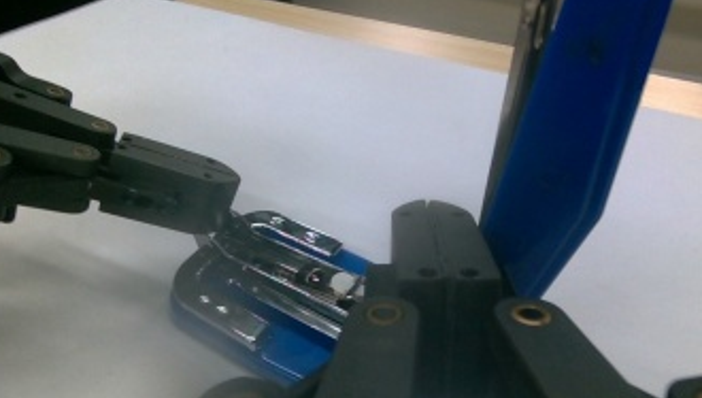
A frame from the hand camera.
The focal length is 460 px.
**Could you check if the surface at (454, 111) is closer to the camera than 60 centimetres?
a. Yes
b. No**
a

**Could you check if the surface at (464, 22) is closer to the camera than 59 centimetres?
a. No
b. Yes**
a

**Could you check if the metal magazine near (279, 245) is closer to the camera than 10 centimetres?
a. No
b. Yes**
a

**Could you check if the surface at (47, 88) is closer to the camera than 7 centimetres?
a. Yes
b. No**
b

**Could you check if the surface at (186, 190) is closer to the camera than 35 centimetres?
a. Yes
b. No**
a

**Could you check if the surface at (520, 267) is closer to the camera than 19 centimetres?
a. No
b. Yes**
b

